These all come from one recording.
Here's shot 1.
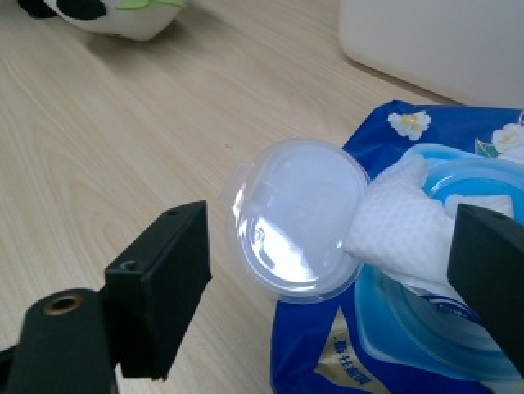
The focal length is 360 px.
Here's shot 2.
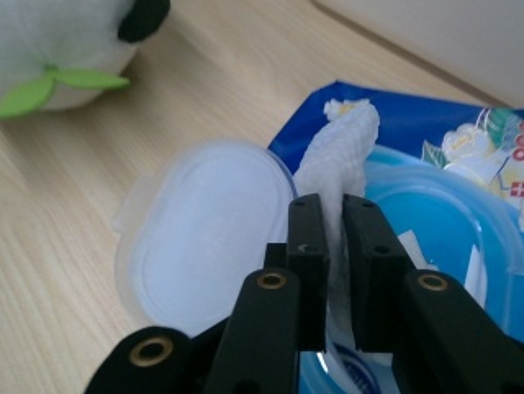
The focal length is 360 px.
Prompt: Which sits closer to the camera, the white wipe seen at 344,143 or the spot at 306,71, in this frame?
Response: the white wipe seen at 344,143

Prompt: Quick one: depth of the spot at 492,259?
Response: 120 millimeters

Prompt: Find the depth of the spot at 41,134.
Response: 239 millimeters

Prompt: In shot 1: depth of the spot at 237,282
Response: 194 millimeters

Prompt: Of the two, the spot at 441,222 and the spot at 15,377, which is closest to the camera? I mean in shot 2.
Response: the spot at 441,222

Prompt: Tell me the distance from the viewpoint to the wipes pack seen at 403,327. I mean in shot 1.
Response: 132 millimeters

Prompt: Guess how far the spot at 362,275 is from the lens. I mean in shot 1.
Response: 147 millimeters

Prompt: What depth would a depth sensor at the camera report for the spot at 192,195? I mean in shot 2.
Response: 150 millimeters

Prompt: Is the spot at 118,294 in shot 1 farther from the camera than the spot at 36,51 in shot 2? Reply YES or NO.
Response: NO

